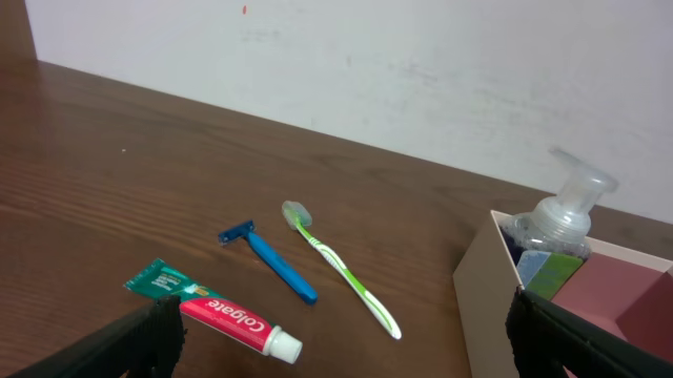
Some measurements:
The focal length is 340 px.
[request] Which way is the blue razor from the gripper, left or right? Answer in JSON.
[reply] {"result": "left"}
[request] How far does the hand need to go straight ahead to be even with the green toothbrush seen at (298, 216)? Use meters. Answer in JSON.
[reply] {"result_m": 0.259}
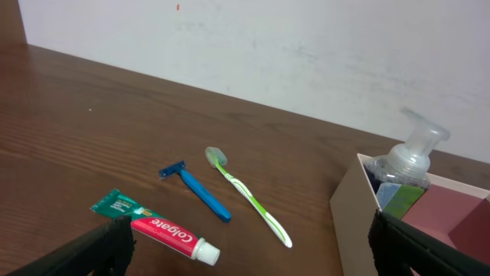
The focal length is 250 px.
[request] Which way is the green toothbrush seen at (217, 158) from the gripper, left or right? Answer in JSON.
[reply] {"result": "left"}
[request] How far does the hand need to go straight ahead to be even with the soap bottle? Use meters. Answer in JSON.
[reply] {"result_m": 0.172}
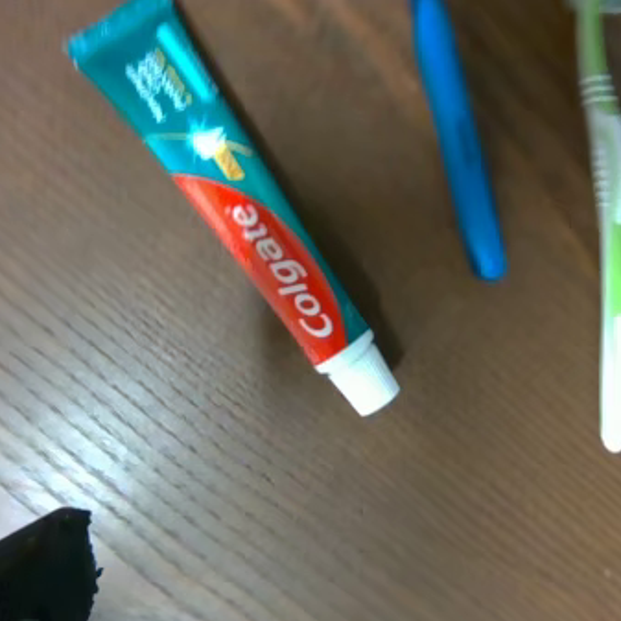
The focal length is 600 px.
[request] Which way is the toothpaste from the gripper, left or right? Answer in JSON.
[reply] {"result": "left"}
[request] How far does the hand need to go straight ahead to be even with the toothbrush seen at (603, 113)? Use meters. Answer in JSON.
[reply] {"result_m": 0.141}
